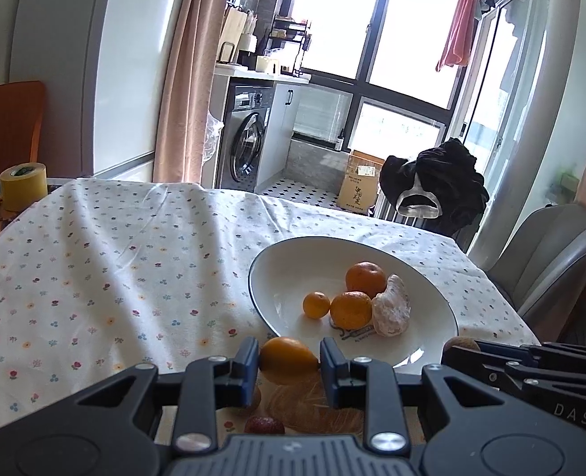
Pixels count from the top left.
What's the z-distance of the white plate near [277, 281] from the camera?
Options: 15.9 cm | 7.9 cm | 32.1 cm
32.1 cm
Please report the distance between the lens and the spot at pixel [388, 245].
Options: 50.0 cm | 99.1 cm
50.0 cm
Work out how far the small orange fruit near [286, 358] is from the camera's viewpoint.
Options: 13.6 cm | 2.9 cm | 6.3 cm
13.6 cm
how far away is the counter near [94, 281] from the camera in this shot
Options: 27.7 cm | 10.1 cm | 6.1 cm | 16.7 cm
27.7 cm
